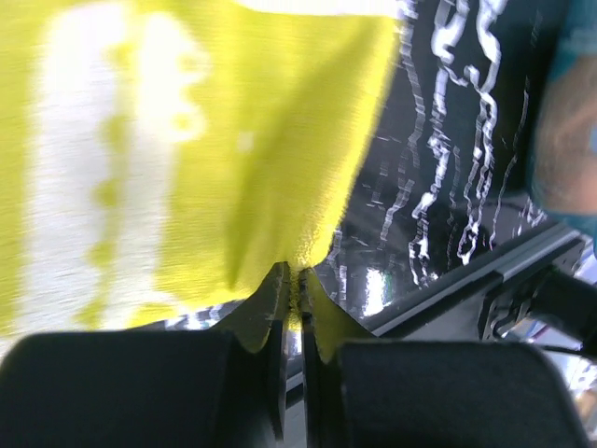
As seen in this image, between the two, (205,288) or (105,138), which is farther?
(205,288)

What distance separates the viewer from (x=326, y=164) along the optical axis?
0.492 ft

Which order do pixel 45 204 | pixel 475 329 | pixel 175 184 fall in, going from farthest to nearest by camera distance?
1. pixel 475 329
2. pixel 175 184
3. pixel 45 204

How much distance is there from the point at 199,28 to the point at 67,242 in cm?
8.9

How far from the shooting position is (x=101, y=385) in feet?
0.10

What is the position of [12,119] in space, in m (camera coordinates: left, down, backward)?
(0.087, -0.033, -0.109)

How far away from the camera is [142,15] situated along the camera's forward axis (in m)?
0.12

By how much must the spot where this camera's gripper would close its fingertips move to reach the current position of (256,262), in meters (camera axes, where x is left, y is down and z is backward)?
(0.017, -0.004, -0.010)

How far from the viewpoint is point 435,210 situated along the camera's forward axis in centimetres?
26.5

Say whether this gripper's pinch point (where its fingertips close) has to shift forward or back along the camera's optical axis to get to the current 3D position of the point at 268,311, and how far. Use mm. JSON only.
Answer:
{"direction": "back", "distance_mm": 54}

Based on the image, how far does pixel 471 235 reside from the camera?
307mm

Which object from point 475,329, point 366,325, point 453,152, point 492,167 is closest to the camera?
point 366,325

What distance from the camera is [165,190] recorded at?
14.0 cm

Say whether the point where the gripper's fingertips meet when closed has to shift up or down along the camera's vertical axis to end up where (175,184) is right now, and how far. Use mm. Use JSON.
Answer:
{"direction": "up", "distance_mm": 36}

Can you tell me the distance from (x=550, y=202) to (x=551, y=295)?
0.14 meters

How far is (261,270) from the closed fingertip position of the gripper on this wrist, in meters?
0.02

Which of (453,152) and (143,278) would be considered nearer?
(143,278)

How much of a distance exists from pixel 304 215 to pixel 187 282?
2.27 inches

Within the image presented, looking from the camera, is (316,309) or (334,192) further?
(334,192)

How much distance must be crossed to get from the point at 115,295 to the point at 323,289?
0.09 metres

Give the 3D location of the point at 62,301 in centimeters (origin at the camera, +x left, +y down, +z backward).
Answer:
(8.7, 2.7, -13.3)

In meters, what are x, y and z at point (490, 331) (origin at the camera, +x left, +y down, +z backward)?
(-0.200, 0.110, -0.380)

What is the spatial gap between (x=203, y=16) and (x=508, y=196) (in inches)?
11.54

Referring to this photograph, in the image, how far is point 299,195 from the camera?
151 mm

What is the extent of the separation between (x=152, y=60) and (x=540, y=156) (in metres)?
0.29

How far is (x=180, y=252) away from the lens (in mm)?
150

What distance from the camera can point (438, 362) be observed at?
0.03 metres
